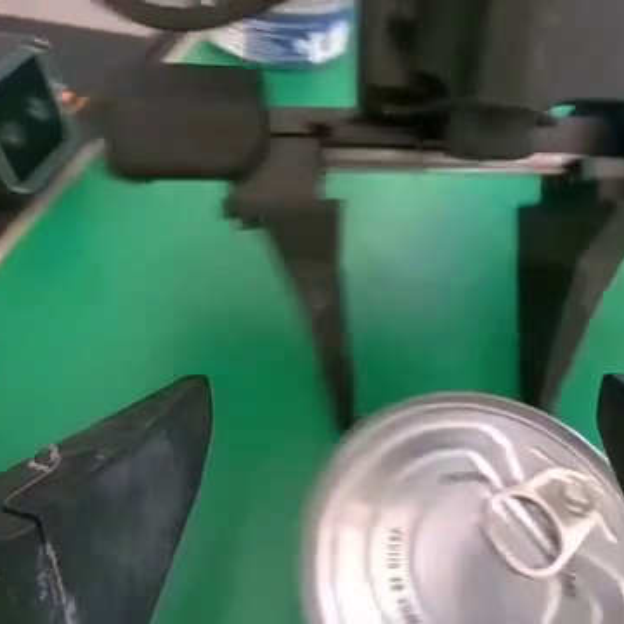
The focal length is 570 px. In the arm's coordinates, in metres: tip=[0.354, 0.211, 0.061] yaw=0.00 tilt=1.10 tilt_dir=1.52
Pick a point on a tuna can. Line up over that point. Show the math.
Tuna can: at (474, 529)
Where the gripper would land: (392, 498)
Offset right in the image: about 0.020 m
Offset up in the image: about -0.006 m
Image right, in the arm's axes = (cos(yaw), sin(yaw)) = (cos(0.00), sin(0.00)) = (1.000, 0.000)
Image up, in the arm's axes = (-sin(yaw), cos(yaw)) = (0.000, 1.000)
Move = offset right * image right + offset up * image up = 0.020 * (1.000, 0.000) + (-0.006) * (0.000, 1.000) = (0.020, -0.006) m
Target = tip + move = (0.354, 0.211) + (0.020, -0.006) = (0.374, 0.205) m
Length of the move = sqrt(0.020^2 + (-0.006)^2) = 0.021 m
Lined up before the move (within 0.02 m)? 0.021 >= 0.02, so no
